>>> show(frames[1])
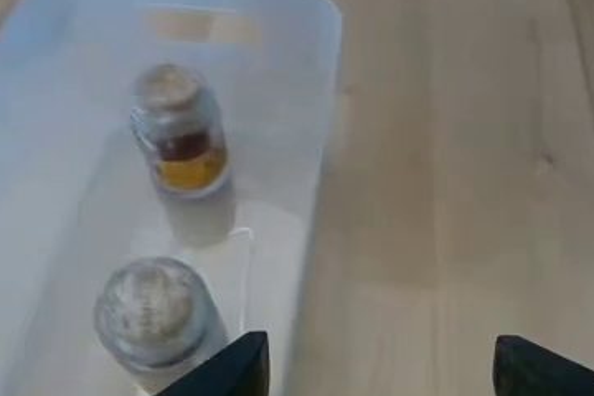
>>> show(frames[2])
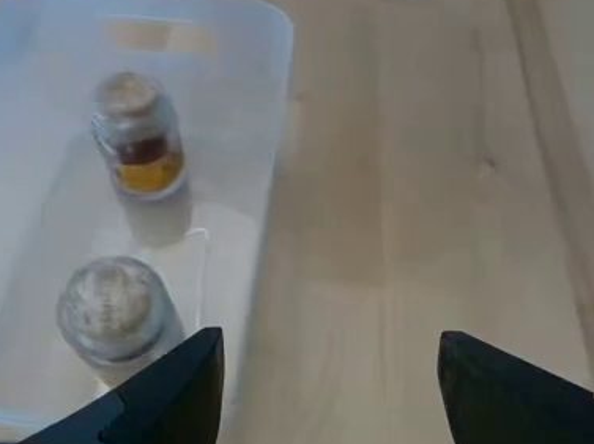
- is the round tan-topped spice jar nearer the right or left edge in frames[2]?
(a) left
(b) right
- a
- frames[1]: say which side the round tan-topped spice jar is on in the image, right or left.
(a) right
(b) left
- b
